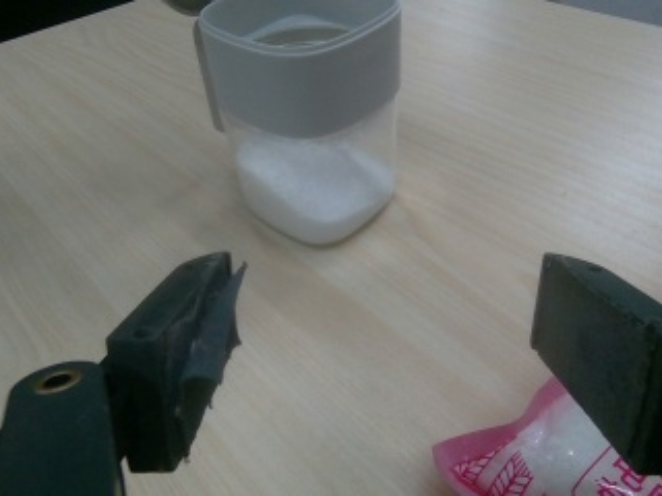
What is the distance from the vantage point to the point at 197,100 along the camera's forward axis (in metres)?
0.35

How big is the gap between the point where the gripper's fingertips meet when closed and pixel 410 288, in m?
0.11

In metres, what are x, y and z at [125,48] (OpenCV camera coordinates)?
(-0.193, -0.187, 0.425)

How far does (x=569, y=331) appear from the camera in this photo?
0.280 feet

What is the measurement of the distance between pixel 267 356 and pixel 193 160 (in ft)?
0.52

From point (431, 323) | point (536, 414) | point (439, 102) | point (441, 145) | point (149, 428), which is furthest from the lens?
point (439, 102)

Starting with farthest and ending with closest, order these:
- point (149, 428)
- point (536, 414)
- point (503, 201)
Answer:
point (503, 201) > point (536, 414) > point (149, 428)

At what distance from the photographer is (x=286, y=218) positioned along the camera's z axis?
0.744 feet

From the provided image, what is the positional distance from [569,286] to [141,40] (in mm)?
469

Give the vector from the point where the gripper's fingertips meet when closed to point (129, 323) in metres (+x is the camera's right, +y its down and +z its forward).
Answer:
(-0.042, 0.005, -0.044)

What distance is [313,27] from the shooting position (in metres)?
0.22

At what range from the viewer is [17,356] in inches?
7.99

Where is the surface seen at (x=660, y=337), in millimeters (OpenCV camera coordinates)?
(49, 13, 65)

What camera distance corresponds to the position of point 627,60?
0.36 m

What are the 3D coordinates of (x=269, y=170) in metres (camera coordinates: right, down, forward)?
(-0.028, -0.036, 0.210)

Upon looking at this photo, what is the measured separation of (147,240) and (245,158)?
76 millimetres

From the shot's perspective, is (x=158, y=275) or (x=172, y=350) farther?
(x=158, y=275)

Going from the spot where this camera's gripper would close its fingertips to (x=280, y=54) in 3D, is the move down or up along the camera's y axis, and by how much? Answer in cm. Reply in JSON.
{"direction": "up", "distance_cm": 7.5}

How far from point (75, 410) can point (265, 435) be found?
125mm

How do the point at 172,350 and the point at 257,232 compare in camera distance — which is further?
the point at 257,232

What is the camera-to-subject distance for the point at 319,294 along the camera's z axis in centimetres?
21.5

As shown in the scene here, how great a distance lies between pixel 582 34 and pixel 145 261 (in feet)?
1.34

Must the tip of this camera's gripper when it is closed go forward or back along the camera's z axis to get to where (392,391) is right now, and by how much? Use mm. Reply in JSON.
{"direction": "forward", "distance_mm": 67}

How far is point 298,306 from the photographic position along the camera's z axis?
211 mm

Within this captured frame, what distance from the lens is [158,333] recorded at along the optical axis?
0.07m

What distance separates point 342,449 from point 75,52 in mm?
440

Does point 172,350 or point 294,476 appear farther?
point 294,476
